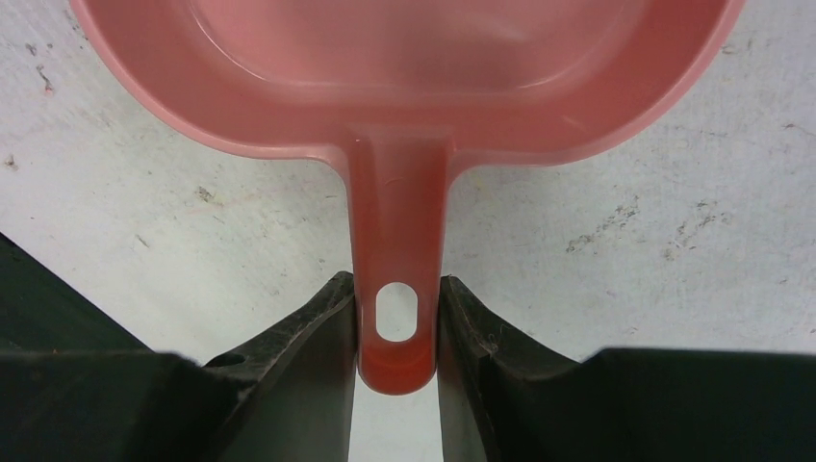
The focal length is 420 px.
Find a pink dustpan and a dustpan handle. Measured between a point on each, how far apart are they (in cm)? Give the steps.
Pink dustpan: pixel (443, 87), depth ≈ 12.3 cm
Dustpan handle: pixel (395, 175), depth ≈ 10.8 cm
Difference across the image ≈ 3.1 cm
Depth difference = 12.3 − 10.8 = 1.5 cm
Distance = √(difference across the image² + depth difference²) = √(3.1² + 1.5²) = 3.4 cm
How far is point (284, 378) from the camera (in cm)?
6.0
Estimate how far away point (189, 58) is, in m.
0.112
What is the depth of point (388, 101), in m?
0.121
